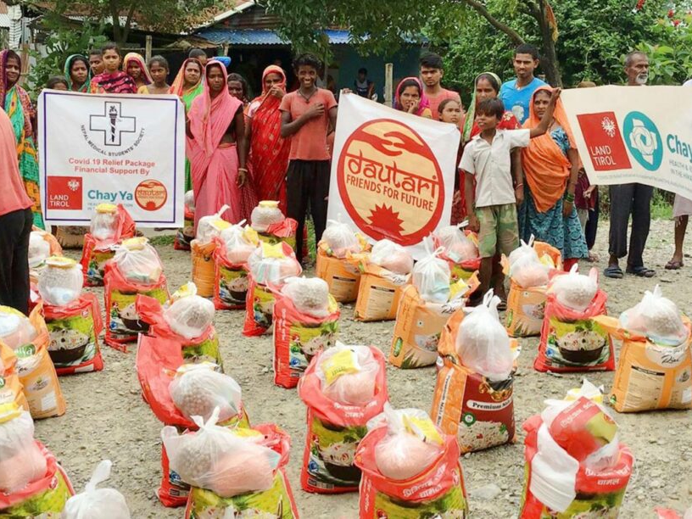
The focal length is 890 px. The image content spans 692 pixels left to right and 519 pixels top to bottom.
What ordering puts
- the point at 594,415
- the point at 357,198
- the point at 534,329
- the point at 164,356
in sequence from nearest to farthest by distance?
the point at 594,415 → the point at 164,356 → the point at 534,329 → the point at 357,198

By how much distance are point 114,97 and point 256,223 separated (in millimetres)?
1705

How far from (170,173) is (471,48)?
26.5ft

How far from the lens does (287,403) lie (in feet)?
15.1

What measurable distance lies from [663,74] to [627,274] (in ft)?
16.0

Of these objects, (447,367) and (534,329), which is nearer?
(447,367)

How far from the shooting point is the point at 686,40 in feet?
38.4

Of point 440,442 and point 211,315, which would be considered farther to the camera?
point 211,315

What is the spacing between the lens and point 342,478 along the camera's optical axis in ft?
11.8

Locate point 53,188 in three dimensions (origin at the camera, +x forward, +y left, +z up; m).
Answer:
(7.28, 2.38, 0.58)

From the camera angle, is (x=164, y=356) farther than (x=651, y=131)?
No

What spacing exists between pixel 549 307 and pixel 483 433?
1.15 meters

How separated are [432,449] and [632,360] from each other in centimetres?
174

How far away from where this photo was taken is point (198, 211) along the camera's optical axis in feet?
25.4

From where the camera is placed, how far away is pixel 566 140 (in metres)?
6.52

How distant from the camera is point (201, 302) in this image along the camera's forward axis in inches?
173

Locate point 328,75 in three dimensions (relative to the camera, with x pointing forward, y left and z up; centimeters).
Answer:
(1608, 31, 334)

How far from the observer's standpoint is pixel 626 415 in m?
4.28

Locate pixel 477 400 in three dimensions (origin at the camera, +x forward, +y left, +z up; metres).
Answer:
(3.81, -0.57, -0.61)

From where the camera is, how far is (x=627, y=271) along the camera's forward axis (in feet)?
23.7

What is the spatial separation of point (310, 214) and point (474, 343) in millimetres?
3900

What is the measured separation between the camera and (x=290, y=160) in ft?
23.6

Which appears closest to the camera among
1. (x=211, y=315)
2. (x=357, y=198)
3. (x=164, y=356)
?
(x=164, y=356)
